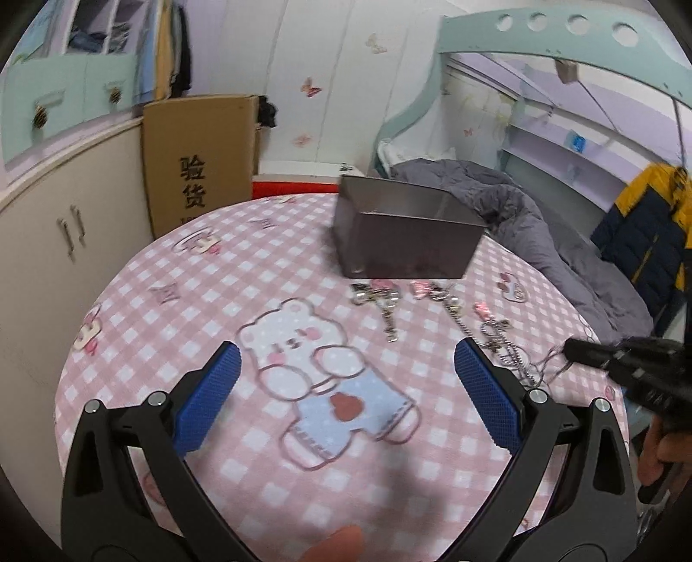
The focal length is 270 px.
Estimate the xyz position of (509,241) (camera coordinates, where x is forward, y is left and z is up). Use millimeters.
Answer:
(897, -624, 99)

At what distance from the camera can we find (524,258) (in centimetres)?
76.3

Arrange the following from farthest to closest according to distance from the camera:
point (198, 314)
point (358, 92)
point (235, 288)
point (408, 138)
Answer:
point (408, 138)
point (358, 92)
point (235, 288)
point (198, 314)

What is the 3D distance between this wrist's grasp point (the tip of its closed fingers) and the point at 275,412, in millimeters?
65

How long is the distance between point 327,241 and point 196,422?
239 millimetres

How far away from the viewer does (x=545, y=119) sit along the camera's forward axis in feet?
4.594

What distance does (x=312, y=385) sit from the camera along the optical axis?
15.4cm

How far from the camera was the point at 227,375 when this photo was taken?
0.094 meters

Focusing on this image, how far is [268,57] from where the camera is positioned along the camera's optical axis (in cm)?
114.6

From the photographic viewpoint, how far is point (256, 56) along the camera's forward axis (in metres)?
1.120

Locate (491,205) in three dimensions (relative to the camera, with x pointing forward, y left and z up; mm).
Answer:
(1118, -680, 292)

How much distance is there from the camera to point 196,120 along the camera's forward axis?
2.393 ft

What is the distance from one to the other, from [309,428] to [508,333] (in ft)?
0.657

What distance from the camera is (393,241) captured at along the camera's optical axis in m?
0.230

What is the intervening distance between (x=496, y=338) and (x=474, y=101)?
6.747 ft

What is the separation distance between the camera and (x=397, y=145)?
1.684m

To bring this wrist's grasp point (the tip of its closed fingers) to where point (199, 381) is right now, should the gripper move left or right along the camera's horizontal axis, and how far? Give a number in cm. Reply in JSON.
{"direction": "left", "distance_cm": 5.1}

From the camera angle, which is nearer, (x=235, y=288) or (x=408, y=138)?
(x=235, y=288)

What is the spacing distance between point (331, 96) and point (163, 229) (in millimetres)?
1215

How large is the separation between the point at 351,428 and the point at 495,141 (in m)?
2.378

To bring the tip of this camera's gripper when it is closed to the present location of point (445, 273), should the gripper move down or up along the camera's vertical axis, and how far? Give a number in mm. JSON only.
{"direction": "up", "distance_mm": 28}

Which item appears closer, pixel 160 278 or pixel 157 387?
pixel 157 387

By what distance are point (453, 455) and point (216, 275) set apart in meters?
0.228

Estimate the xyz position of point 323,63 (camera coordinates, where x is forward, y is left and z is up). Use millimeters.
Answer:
(1254, 146, 1213)

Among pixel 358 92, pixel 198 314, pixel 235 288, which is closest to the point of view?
pixel 198 314

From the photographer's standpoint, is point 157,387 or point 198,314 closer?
point 157,387

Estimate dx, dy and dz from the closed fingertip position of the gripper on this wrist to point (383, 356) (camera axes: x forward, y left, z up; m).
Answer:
(0.052, -0.026, -0.029)
